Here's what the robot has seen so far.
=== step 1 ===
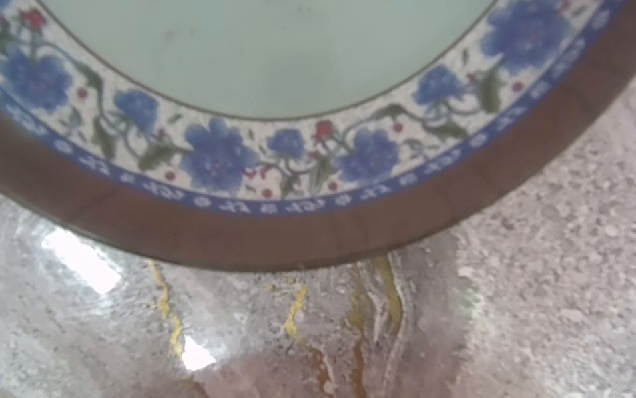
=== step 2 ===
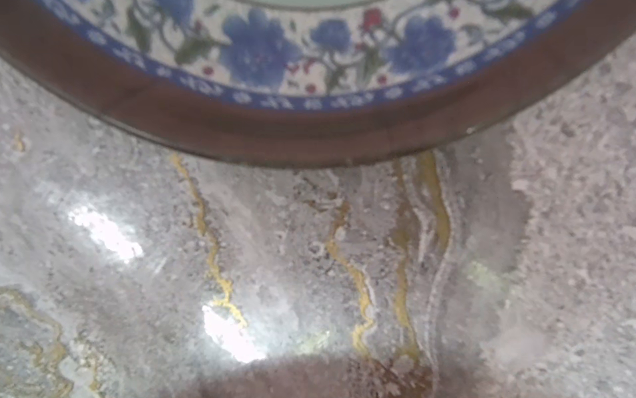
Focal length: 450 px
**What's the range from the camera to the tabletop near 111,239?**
It's 10.1 centimetres away.

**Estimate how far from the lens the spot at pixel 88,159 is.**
Maybe 9.6 centimetres.

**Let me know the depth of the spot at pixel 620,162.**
It's 9.8 centimetres away.

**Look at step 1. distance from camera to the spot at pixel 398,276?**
10.4 centimetres, roughly.

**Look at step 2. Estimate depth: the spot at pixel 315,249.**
Roughly 10.2 centimetres.

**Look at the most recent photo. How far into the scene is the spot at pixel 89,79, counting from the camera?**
Depth: 7.6 centimetres.

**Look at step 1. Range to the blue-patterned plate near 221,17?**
The blue-patterned plate near 221,17 sits about 8.7 centimetres away.

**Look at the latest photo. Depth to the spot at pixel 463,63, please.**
I'd estimate 8.1 centimetres.

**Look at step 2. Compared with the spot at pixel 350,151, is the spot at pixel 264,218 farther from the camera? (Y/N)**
Y

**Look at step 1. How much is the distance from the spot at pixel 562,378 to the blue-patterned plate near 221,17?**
Straight line: 11.2 centimetres.

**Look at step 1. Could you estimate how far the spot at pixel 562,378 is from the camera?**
Maybe 11.3 centimetres.

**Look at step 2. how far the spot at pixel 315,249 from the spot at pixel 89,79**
Looks like 5.5 centimetres.

